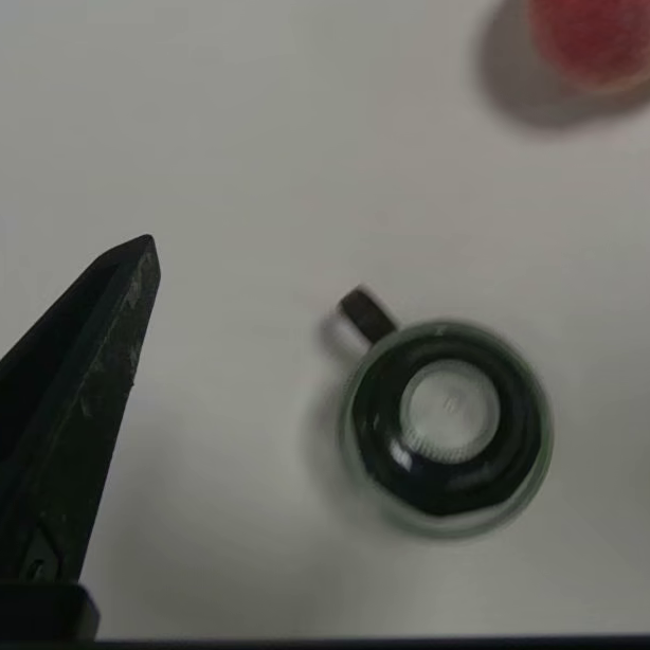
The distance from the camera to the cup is 24.2 centimeters.
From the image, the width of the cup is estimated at 7.3 centimeters.
